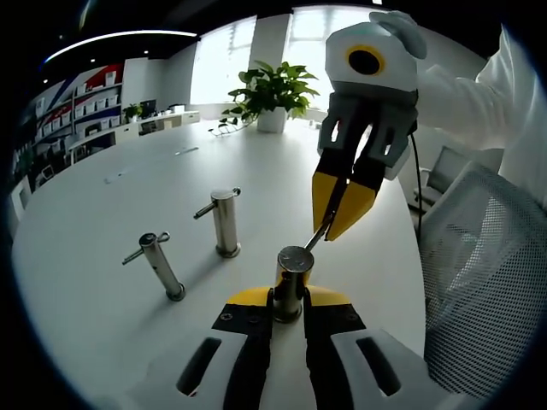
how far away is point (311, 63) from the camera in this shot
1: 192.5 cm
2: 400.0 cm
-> 1
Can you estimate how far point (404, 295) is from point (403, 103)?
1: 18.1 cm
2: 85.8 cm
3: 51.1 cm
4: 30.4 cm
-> 1
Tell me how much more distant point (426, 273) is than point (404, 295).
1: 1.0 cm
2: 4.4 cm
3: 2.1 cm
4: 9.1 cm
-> 2
